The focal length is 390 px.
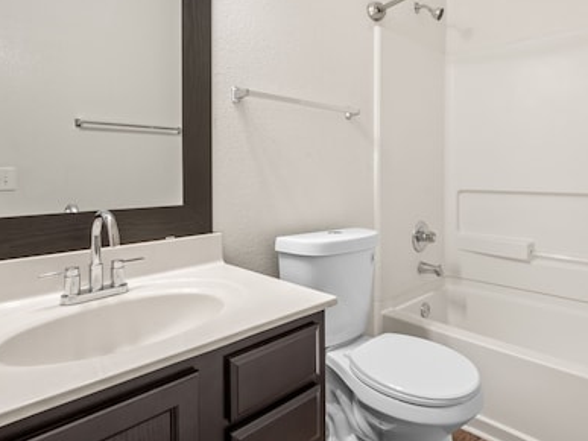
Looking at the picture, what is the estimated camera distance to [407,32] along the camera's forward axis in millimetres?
1908

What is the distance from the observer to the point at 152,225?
1.18m

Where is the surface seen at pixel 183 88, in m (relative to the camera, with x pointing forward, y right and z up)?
(1.20, -0.33, 0.41)

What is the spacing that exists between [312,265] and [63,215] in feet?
2.42

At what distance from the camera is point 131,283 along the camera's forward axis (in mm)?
1098

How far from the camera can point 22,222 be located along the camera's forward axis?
99 centimetres

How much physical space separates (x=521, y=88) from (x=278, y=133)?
4.65 ft

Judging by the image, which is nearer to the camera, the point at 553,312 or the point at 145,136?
the point at 145,136

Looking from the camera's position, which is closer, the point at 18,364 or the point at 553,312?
the point at 18,364

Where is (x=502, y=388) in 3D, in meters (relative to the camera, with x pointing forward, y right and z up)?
(1.52, 0.83, -0.66)

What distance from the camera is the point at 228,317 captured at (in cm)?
85

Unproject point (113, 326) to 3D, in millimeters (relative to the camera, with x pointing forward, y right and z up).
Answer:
(984, -412, -238)

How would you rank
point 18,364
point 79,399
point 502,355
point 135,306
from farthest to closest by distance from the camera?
point 502,355
point 135,306
point 18,364
point 79,399

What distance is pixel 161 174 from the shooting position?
1.19 meters

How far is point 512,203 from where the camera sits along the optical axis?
201cm

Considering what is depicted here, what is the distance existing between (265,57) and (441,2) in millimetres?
1412

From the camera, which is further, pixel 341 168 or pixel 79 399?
pixel 341 168

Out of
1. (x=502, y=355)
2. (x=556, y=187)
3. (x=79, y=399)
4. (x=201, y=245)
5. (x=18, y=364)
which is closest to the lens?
(x=79, y=399)

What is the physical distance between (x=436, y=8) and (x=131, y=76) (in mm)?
1753

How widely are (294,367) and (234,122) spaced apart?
2.66 feet

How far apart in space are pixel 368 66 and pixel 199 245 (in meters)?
1.14

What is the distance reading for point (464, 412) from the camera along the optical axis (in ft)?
3.52

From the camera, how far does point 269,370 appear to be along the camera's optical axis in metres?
0.83
